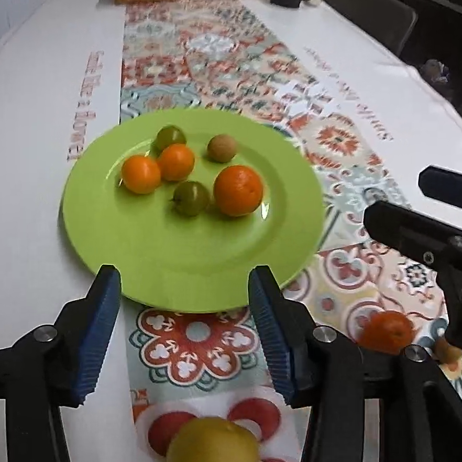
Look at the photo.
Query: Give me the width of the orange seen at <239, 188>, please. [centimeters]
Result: Close to 3.9 cm.
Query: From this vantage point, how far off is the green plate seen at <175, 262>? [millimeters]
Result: I'd say 231 mm.
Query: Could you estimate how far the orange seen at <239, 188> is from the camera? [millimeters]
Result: Somewhere near 242 mm.
